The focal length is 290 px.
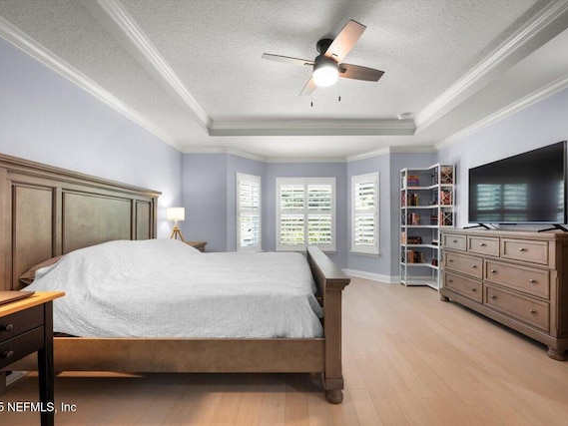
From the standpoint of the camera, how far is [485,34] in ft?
7.33

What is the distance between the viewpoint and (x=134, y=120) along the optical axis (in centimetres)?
341

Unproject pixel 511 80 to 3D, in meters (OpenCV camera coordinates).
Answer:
(2.08, -1.21, 2.61)

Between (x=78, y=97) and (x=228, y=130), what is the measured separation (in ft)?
6.53

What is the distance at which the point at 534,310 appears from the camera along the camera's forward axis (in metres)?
2.41

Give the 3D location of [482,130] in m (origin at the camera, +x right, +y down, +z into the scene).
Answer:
(2.61, -1.09, 3.77)

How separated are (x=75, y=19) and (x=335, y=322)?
8.17 ft

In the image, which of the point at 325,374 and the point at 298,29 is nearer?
the point at 325,374

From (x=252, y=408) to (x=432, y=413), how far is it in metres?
1.02

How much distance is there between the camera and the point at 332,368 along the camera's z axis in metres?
1.68

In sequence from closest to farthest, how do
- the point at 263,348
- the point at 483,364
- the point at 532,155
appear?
1. the point at 263,348
2. the point at 483,364
3. the point at 532,155

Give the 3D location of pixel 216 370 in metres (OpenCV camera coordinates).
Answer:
(-0.40, 0.93, 1.70)

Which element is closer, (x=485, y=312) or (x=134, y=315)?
(x=134, y=315)

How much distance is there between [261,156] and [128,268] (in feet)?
12.4

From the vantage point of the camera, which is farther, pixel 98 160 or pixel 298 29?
pixel 98 160

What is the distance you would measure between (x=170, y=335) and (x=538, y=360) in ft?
8.89

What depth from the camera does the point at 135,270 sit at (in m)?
2.17

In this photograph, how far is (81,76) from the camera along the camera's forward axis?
250 centimetres

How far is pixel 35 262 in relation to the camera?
201 centimetres

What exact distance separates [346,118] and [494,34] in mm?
1953

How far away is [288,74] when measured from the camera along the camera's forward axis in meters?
2.85

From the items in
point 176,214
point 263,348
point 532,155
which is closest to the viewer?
point 263,348

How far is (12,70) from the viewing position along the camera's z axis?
1.95 m
